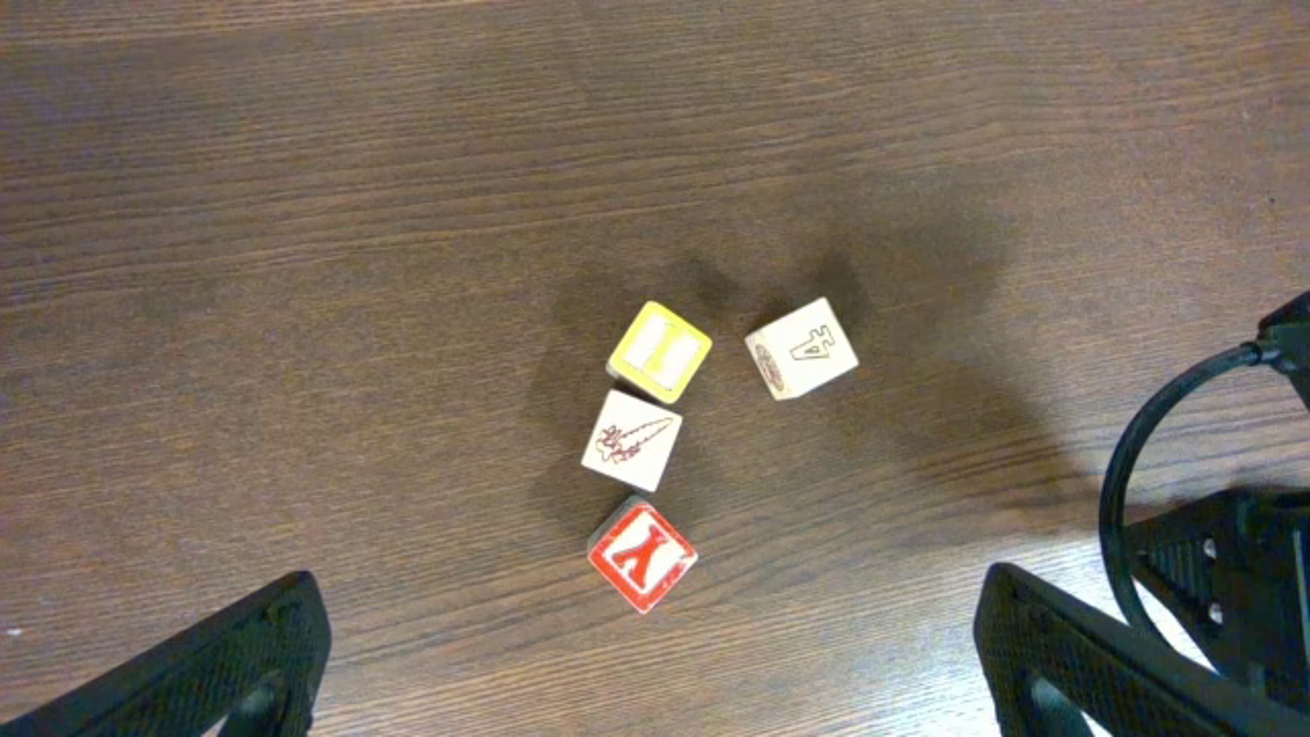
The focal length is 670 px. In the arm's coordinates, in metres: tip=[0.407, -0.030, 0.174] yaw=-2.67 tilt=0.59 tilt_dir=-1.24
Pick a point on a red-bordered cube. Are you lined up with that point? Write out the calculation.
Red-bordered cube: pixel (643, 555)
Spot straight below the gripper: (616, 510)
Error right in the image ≈ 0.010 m
Error up in the image ≈ -0.016 m
Image right, in the arm's axes = (cos(yaw), sin(yaw)) = (cos(-2.67), sin(-2.67)) = (-0.891, -0.454)
Image up, in the arm's axes = (-sin(yaw), cos(yaw)) = (0.454, -0.891)
Move = error right × image right + error up × image up = 0.010 × (-0.891, -0.454) + (-0.016) × (0.454, -0.891) = (-0.016, 0.010) m
New position = tip + move = (0.407, -0.030) + (-0.016, 0.010) = (0.391, -0.020) m
Length of the move = √((-0.016)² + 0.010²) = 0.019 m
Lined up (within 0.02 m)? 0.019 < 0.02, so yes
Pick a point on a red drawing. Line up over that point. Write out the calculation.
Red drawing: pixel (617, 451)
Spot straight below the gripper: (616, 510)
Error right in the image ≈ 0.000 m
Error up in the image ≈ 0.022 m
Image right, in the arm's axes = (cos(yaw), sin(yaw)) = (cos(-2.67), sin(-2.67)) = (-0.891, -0.454)
Image up, in the arm's axes = (-sin(yaw), cos(yaw)) = (0.454, -0.891)
Move = error right × image right + error up × image up = 0.000 × (-0.891, -0.454) + 0.022 × (0.454, -0.891) = (0.010, -0.020) m
New position = tip + move = (0.407, -0.030) + (0.010, -0.020) = (0.417, -0.050) m
Length of the move = √(0.010² + (-0.020)²) = 0.022 m
Lined up already (within 0.02 m)? 0.022 ≥ 0.02, so no
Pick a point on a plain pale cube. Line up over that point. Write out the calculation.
Plain pale cube: pixel (803, 351)
Spot straight below the gripper: (616, 510)
Error right in the image ≈ 0.072 m
Error up in the image ≈ 0.062 m
Image right, in the arm's axes = (cos(yaw), sin(yaw)) = (cos(-2.67), sin(-2.67)) = (-0.891, -0.454)
Image up, in the arm's axes = (-sin(yaw), cos(yaw)) = (0.454, -0.891)
Move = error right × image right + error up × image up = 0.072 × (-0.891, -0.454) + 0.062 × (0.454, -0.891) = (-0.036, -0.088) m
New position = tip + move = (0.407, -0.030) + (-0.036, -0.088) = (0.371, -0.118) m
Length of the move = √((-0.036)² + (-0.088)²) = 0.095 m
Lined up already (within 0.02 m)? 0.095 ≥ 0.02, so no
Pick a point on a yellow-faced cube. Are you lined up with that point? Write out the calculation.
Yellow-faced cube: pixel (662, 349)
Spot straight below the gripper: (616, 510)
Error right in the image ≈ 0.017 m
Error up in the image ≈ 0.061 m
Image right, in the arm's axes = (cos(yaw), sin(yaw)) = (cos(-2.67), sin(-2.67)) = (-0.891, -0.454)
Image up, in the arm's axes = (-sin(yaw), cos(yaw)) = (0.454, -0.891)
Move = error right × image right + error up × image up = 0.017 × (-0.891, -0.454) + 0.061 × (0.454, -0.891) = (0.013, -0.062) m
New position = tip + move = (0.407, -0.030) + (0.013, -0.062) = (0.420, -0.092) m
Length of the move = √(0.013² + (-0.062)²) = 0.063 m
Lined up (within 0.02 m)? 0.063 ≥ 0.02, so no
